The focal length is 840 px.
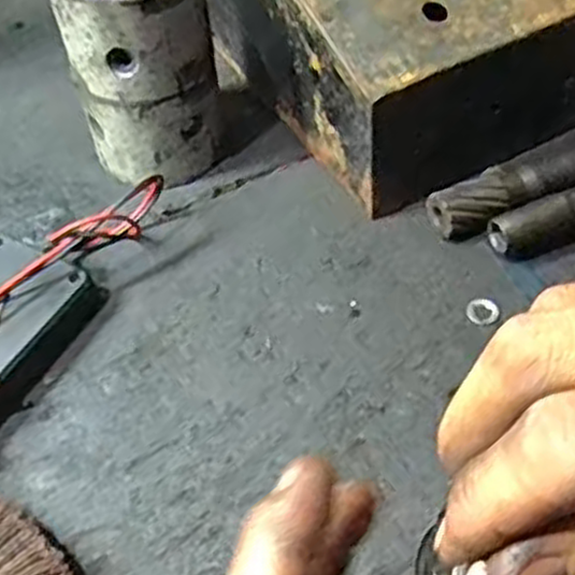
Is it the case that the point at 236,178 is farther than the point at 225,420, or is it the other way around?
the point at 236,178

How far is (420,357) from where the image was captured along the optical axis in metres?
0.354

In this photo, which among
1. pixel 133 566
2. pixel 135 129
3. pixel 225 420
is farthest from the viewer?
pixel 135 129

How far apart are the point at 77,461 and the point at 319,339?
0.110 metres

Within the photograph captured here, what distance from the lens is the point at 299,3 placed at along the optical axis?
368 millimetres

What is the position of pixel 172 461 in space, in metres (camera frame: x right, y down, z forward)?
(-0.045, 0.068, 0.331)

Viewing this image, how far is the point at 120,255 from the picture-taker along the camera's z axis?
0.395m

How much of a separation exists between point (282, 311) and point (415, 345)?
61mm

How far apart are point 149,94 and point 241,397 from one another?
0.473ft

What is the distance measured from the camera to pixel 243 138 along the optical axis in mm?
445

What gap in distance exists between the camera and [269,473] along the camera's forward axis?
1.072 ft

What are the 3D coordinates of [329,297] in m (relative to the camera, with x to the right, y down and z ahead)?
(0.019, 0.004, 0.376)

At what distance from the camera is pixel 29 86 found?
48.9cm

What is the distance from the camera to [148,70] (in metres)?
0.373

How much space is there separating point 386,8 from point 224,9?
12.4 centimetres

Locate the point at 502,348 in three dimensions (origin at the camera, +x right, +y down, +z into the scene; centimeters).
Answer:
(4.6, 1.3, 17.6)

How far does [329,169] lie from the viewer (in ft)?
1.376

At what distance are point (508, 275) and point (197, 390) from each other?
14.9 centimetres

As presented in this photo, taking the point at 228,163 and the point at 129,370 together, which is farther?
the point at 228,163

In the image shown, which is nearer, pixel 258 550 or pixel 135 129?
pixel 258 550

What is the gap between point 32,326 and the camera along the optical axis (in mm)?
352

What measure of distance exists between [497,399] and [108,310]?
0.234m

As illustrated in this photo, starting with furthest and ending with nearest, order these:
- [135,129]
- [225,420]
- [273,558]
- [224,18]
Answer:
[224,18] → [135,129] → [225,420] → [273,558]
